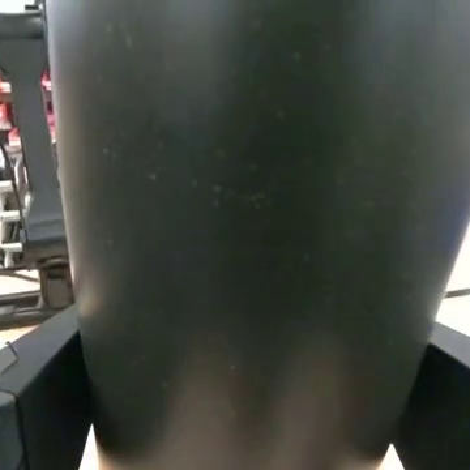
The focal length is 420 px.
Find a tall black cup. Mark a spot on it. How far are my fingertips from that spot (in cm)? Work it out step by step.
Where the fingertips would meet: at (229, 309), depth ≈ 10.9 cm
Tall black cup: at (278, 123), depth ≈ 4.6 cm
Forward = object depth − fingertip depth = 4.6 − 10.9 = -6.3 cm
Right of the fingertips ≈ -0.1 cm
Down from the fingertips ≈ -3.1 cm
Total distance = √(forward² + right² + down²) = √((-6.3)² + (-0.1)² + (-3.1)²) = 7.0 cm
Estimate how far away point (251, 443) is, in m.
0.065
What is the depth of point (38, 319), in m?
0.599
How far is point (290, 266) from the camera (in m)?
0.053
